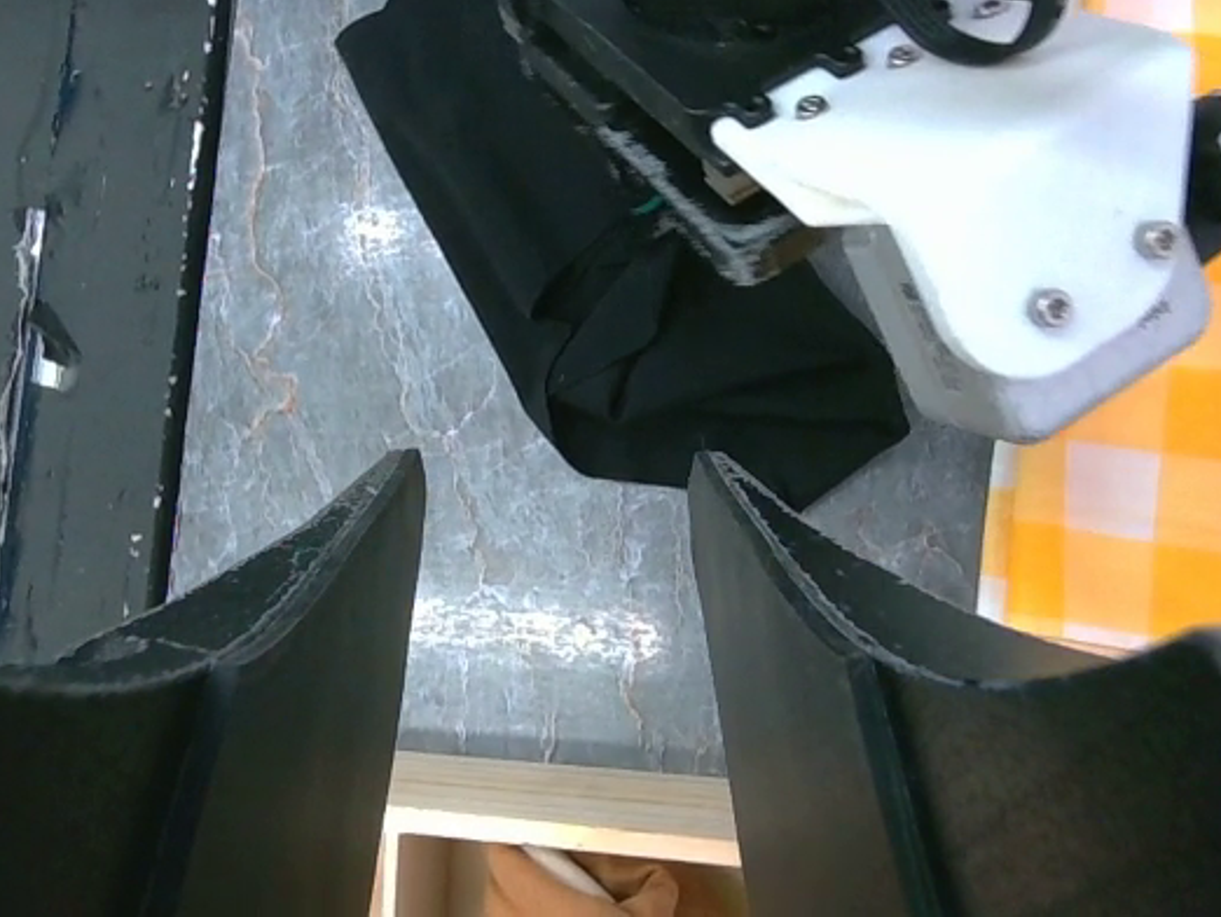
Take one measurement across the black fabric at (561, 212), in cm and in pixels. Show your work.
Actual size ≈ 22.6 cm
Opposite edges: (386, 6), (807, 501)
Size in pixels = √((807 - 386)² + (501 - 6)²) = 650 px
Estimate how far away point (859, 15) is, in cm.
16.6
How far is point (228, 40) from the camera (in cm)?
35.0
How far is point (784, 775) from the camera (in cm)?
9.0
